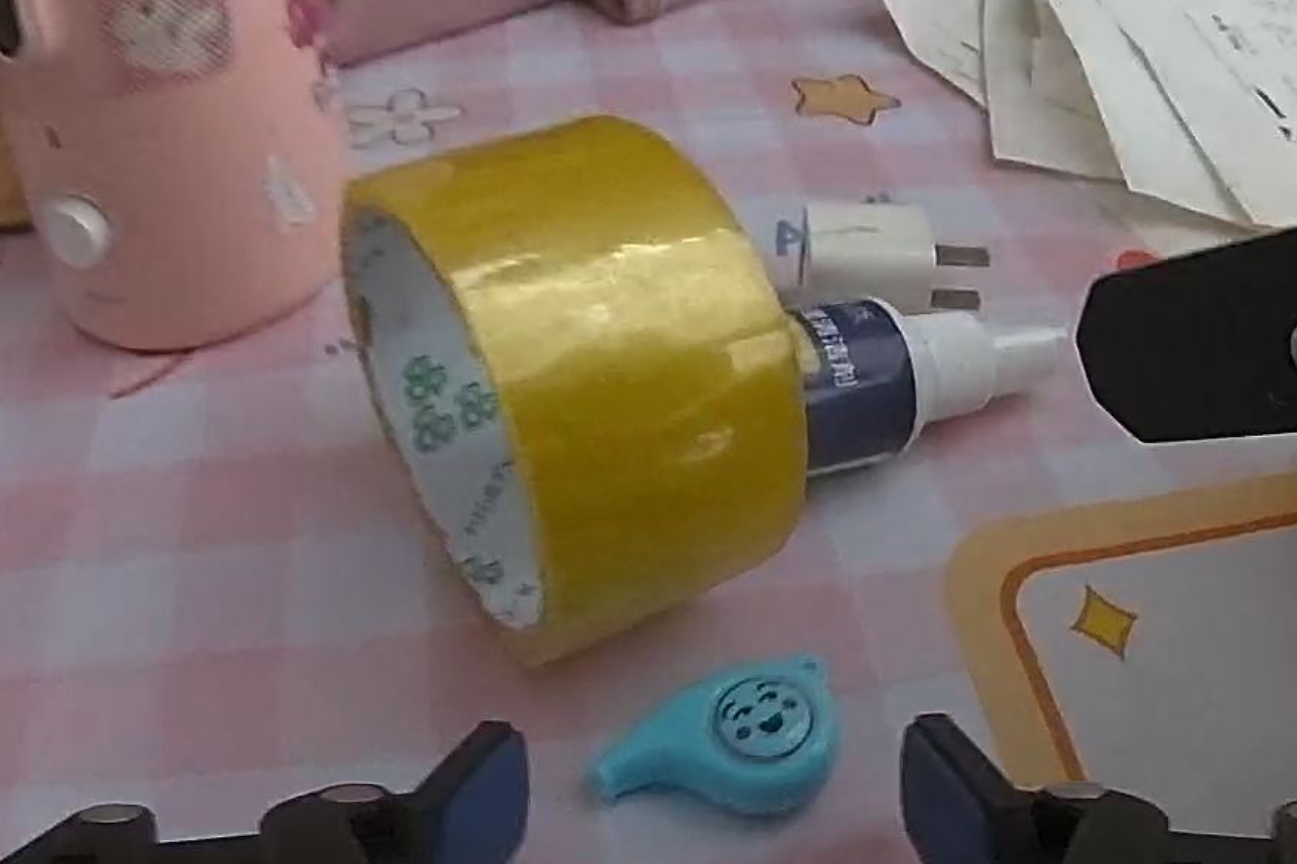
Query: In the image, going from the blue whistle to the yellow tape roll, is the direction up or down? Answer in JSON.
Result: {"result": "up"}
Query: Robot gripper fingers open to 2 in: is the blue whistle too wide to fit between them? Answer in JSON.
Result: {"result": false}
